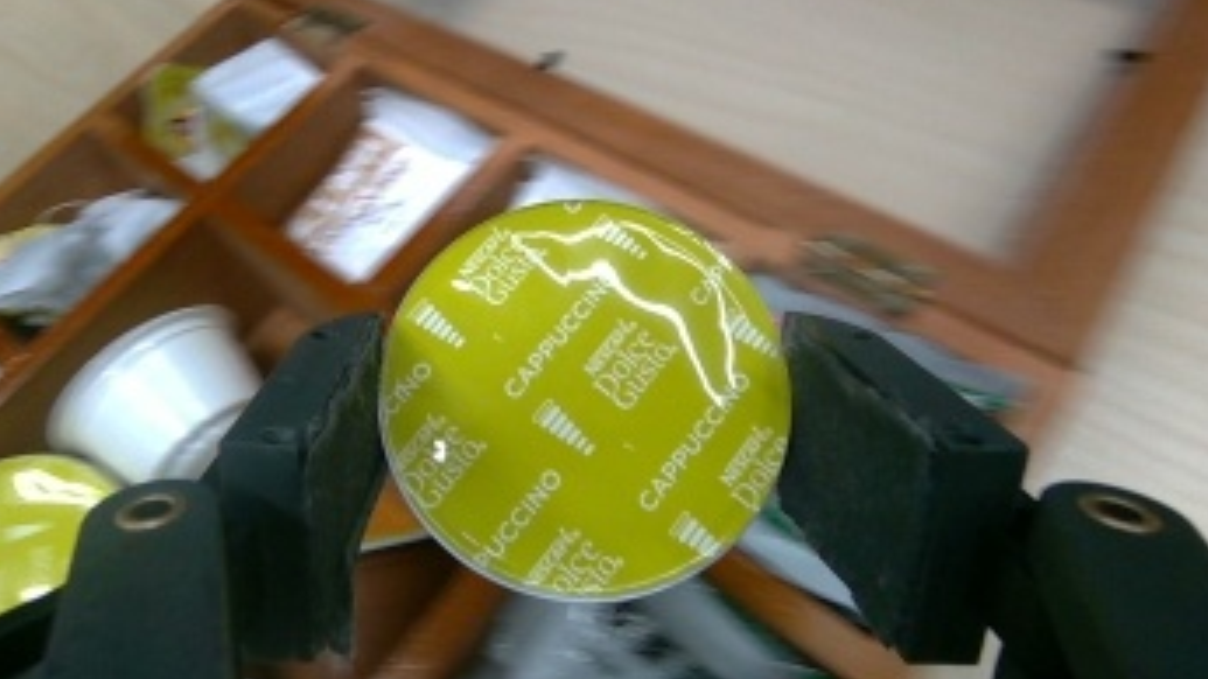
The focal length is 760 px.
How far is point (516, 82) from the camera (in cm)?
20.8
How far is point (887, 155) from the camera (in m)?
0.23
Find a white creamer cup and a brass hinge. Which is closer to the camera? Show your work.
White creamer cup: at (145, 411), depth ≈ 18.2 cm
Brass hinge: at (877, 278), depth ≈ 15.5 cm
Compare the depths: 15.5 < 18.2
Closer to the camera: brass hinge
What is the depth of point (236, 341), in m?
0.20
